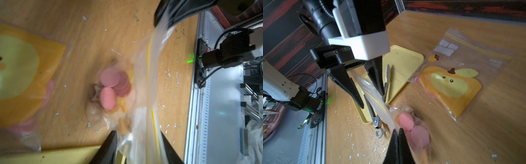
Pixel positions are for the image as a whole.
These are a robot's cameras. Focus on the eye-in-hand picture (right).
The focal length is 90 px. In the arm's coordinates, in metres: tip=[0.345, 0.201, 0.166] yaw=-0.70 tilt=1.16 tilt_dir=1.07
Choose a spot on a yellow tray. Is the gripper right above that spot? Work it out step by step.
Yellow tray: pixel (405, 59)
Going straight down, the gripper lands at: (422, 145)
Error right in the picture ~ -0.028 m
Error up in the picture ~ 0.282 m
Picture right, in the arm's axes = (cos(yaw), sin(yaw)) = (cos(-0.70), sin(-0.70)) = (0.765, -0.644)
Picture up, in the arm's axes = (-sin(yaw), cos(yaw)) = (0.644, 0.765)
Move = error right * picture right + error up * picture up = -0.028 * (0.765, -0.644) + 0.282 * (0.644, 0.765) = (0.160, 0.234) m
New position = tip + move = (0.345, 0.201) + (0.160, 0.234) = (0.505, 0.435) m
Distance to move = sqrt(0.160**2 + 0.234**2) = 0.283 m
Lined up (within 0.02 m)? 0.283 >= 0.02, so no
